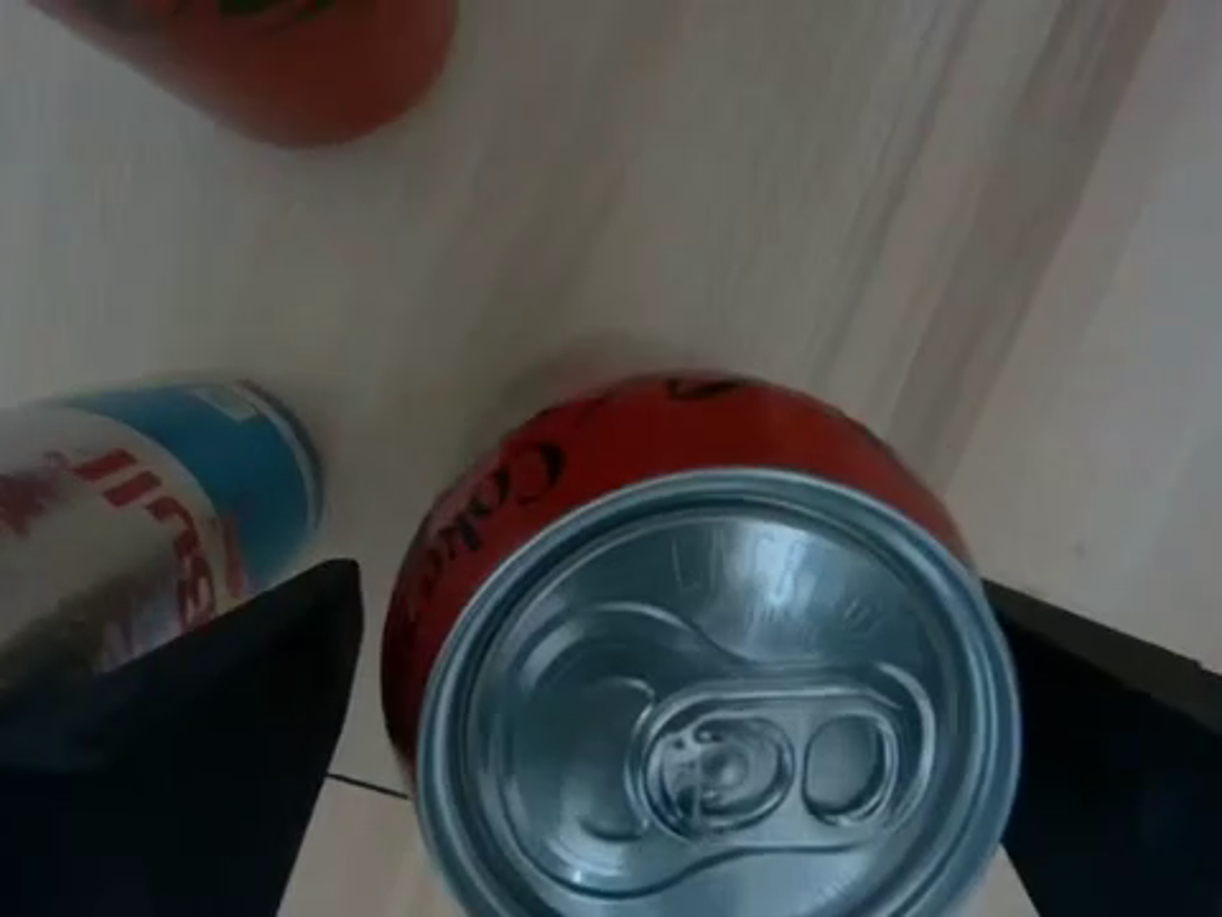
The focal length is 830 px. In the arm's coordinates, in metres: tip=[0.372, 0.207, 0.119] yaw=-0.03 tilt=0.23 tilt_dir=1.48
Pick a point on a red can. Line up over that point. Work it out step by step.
Red can: pixel (306, 72)
Going straight down, the gripper lands at: (662, 610)
Gap right in the image ~ -0.051 m
Gap up in the image ~ 0.077 m
Image right, in the arm's axes = (cos(yaw), sin(yaw)) = (cos(-0.03), sin(-0.03)) = (1.000, -0.030)
Image up, in the arm's axes = (-sin(yaw), cos(yaw)) = (0.030, 1.000)
Move = gap right * image right + gap up * image up = -0.051 * (1.000, -0.030) + 0.077 * (0.030, 1.000) = (-0.049, 0.079) m
Goal = tip + move = (0.372, 0.207) + (-0.049, 0.079) = (0.323, 0.286) m
Length of the move = sqrt((-0.049)**2 + 0.079**2) = 0.093 m
Lined up before moving (within 0.02 m)? 0.093 >= 0.02, so no
